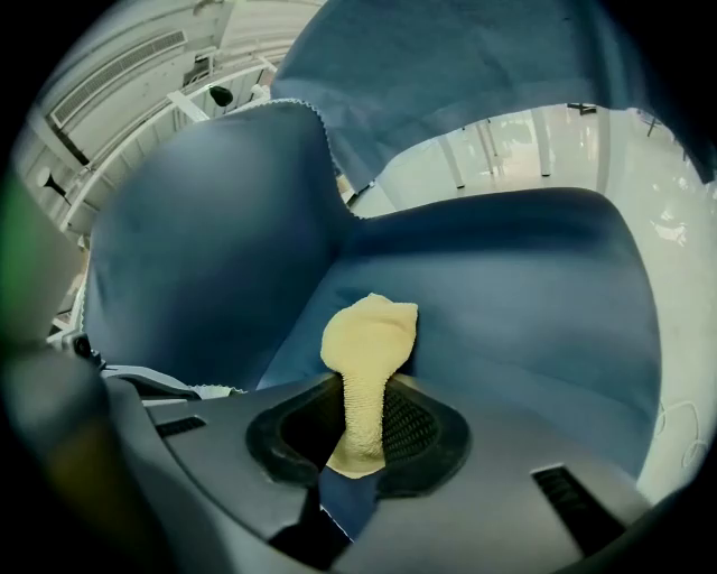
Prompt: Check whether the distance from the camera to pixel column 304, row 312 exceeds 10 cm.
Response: yes

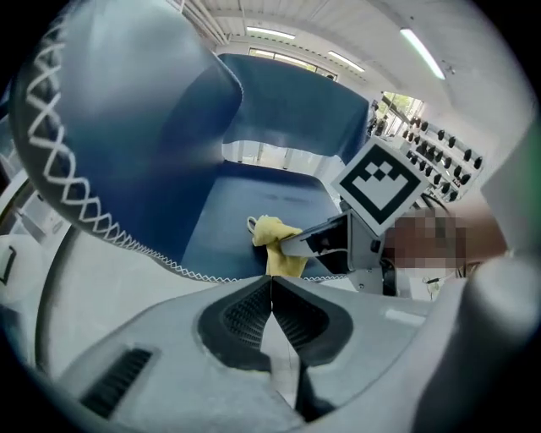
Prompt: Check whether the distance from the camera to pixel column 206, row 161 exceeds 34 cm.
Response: no

